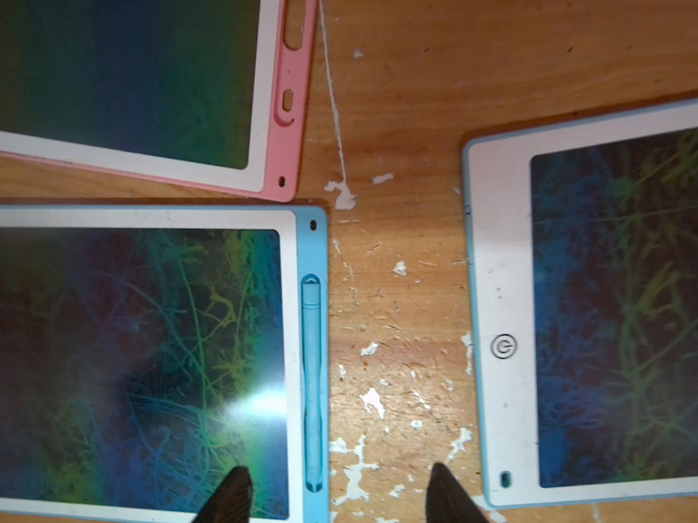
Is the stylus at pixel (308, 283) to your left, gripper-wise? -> Yes
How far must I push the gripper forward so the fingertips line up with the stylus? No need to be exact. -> Roughly 4 inches
